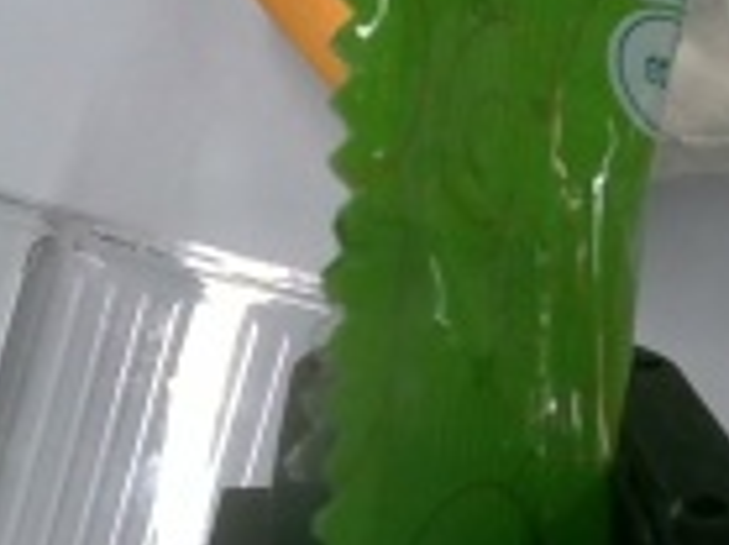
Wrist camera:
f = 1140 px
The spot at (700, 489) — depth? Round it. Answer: It's 0.08 metres away.
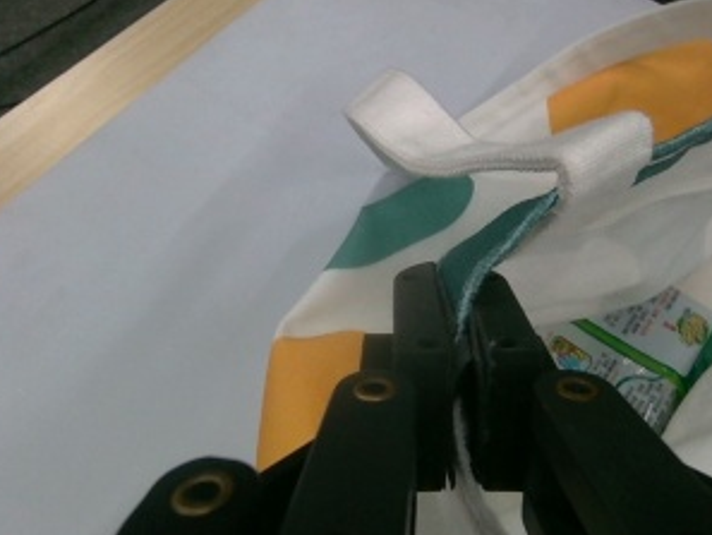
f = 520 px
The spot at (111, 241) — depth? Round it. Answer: It's 0.28 metres away.
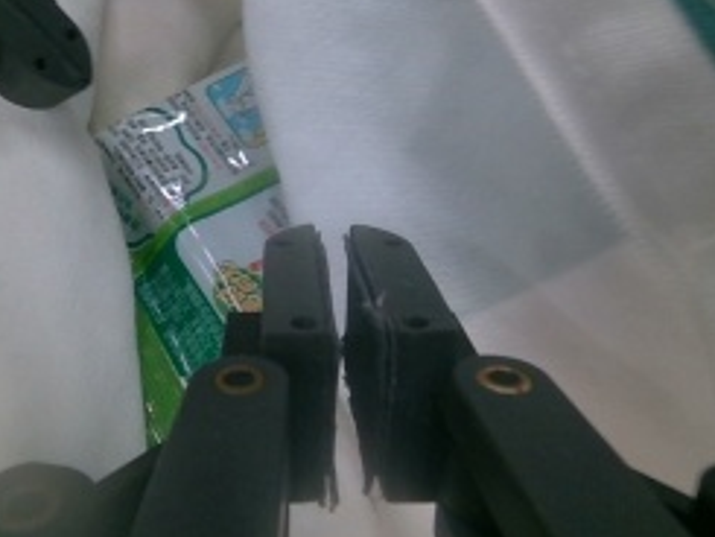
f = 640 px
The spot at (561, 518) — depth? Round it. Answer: It's 0.05 metres away.
